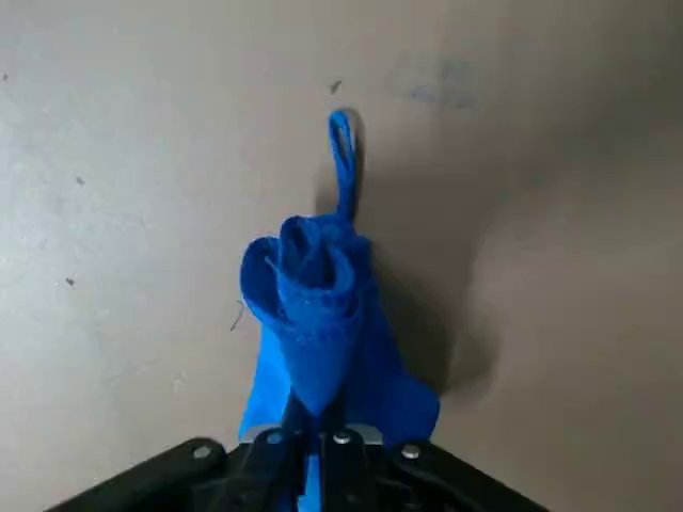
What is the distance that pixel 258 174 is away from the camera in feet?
0.615

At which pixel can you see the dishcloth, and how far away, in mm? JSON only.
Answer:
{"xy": [320, 309], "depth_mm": 127}

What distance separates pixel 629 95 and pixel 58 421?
0.353m

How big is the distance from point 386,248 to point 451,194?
0.132 ft

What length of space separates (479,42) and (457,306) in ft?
0.418

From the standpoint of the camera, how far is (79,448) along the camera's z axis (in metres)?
0.263

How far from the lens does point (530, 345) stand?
0.237m

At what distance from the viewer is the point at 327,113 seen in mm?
177

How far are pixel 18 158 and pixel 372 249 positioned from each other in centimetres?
16.5

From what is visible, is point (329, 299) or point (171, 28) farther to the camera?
point (171, 28)

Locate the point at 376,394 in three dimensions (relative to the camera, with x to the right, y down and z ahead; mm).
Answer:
(13, 52, 157)

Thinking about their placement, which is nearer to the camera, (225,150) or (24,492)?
(225,150)

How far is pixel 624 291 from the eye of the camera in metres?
0.223

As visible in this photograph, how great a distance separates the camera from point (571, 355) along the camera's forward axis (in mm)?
242

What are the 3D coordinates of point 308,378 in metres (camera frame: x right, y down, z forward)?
(-0.011, 0.038, 0.129)

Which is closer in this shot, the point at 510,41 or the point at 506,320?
the point at 510,41

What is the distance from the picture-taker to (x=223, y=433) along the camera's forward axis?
0.260 m

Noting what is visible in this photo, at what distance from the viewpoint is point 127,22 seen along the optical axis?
0.159 m
